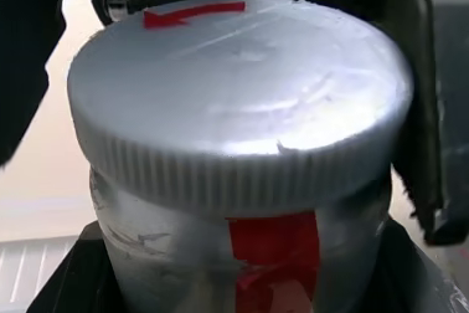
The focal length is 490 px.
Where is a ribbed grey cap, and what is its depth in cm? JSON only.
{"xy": [262, 109], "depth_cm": 7.4}
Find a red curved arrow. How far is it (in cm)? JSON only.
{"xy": [176, 19], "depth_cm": 9.7}
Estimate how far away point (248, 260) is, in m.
0.079
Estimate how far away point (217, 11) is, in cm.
9.8
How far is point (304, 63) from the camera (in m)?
0.084
